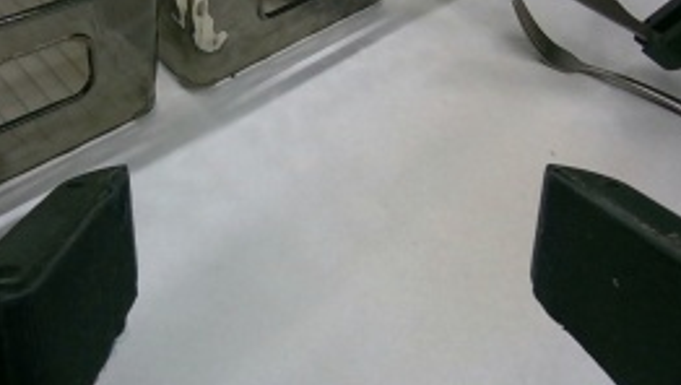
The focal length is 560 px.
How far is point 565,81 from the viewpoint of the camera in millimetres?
345

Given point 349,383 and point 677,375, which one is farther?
point 349,383

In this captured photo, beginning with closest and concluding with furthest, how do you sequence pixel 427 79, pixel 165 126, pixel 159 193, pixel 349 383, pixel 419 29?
pixel 349 383 < pixel 159 193 < pixel 165 126 < pixel 427 79 < pixel 419 29

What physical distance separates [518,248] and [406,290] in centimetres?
6.2

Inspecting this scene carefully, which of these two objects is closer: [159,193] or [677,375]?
[677,375]

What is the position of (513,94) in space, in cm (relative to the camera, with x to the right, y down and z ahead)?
(9.7, -5.5, 32.5)

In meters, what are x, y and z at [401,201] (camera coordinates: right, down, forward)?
(0.027, 0.004, 0.259)

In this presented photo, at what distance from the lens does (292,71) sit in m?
0.29

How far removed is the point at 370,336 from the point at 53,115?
14.5 cm

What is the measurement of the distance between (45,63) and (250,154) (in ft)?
0.34

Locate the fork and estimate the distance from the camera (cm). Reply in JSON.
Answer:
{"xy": [635, 81], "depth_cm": 35.9}

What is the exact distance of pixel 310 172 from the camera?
0.25 m

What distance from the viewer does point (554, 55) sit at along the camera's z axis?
353 millimetres

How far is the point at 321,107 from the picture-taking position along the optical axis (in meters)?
0.28

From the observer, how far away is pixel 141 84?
0.745 ft

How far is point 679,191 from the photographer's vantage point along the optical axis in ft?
1.03

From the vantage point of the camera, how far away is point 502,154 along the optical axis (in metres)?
0.29

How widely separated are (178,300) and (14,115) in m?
0.11
